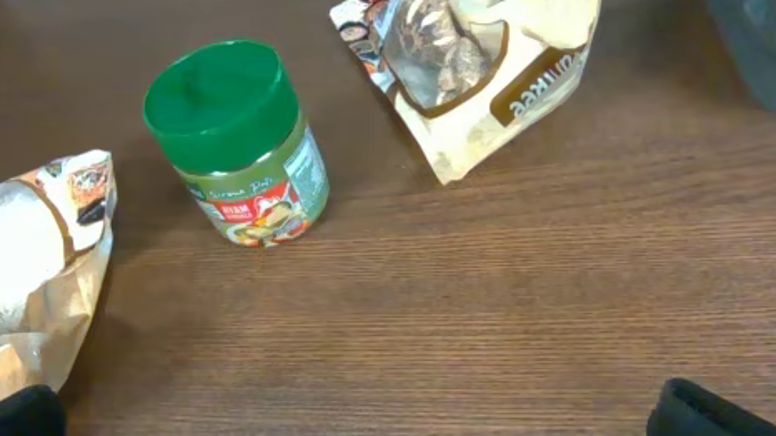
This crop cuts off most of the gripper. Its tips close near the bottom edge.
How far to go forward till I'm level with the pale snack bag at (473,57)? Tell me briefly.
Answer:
Something like 234mm.
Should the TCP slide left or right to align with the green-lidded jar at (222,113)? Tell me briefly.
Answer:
Going by the photo, left.
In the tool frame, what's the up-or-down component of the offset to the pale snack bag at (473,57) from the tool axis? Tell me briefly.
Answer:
I'd say 24mm up.
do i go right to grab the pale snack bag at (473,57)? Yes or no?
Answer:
Yes.
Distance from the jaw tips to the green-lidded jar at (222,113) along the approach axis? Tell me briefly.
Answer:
Around 155mm to go.
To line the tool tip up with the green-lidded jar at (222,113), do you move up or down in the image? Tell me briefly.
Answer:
Up.
